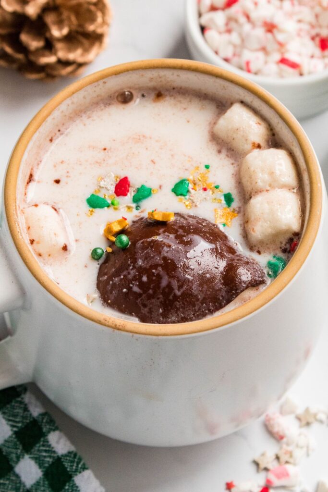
Prompt: Would the red and white candy piece @ 283,476 go between two walls 1.7 cm apart?
Response: Yep

Prompt: Give the true size of the red and white candy piece @ 283,476 along its longest axis.
Response: 1 cm

Prompt: length the melting chocolate sphere please
Response: 4 cm

Prompt: In this picture, how far from the camera is the mini marshmallow @ 267,171?
Response: 30 cm

